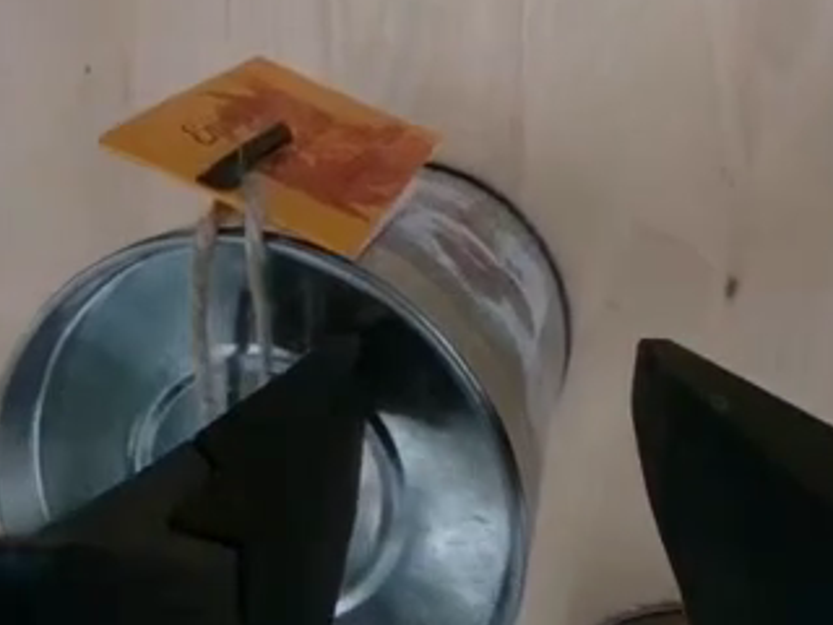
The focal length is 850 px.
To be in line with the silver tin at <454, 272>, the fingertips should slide 0.5 centimetres to the left.
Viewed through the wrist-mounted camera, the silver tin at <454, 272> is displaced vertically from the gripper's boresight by 0.7 centimetres up.
